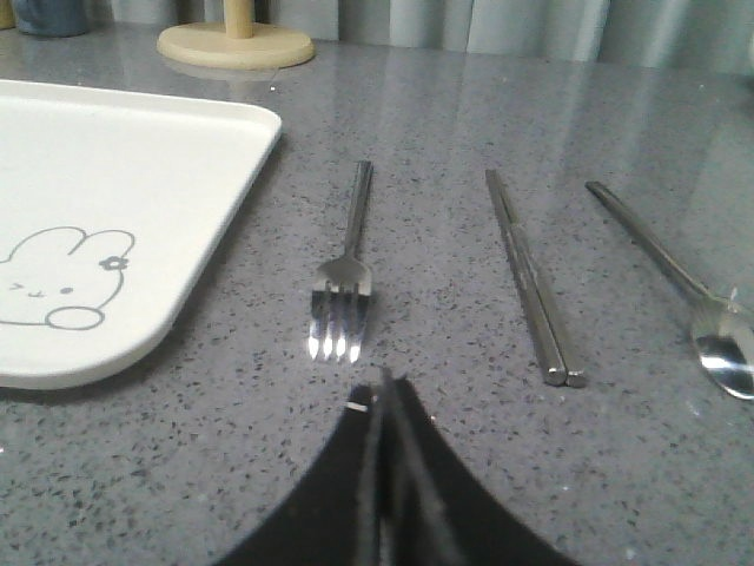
* **the silver fork seen at (344, 271) fingertip range:** 12 centimeters
* **the long-handled spoon seen at (721, 342) fingertip range:** 18 centimeters
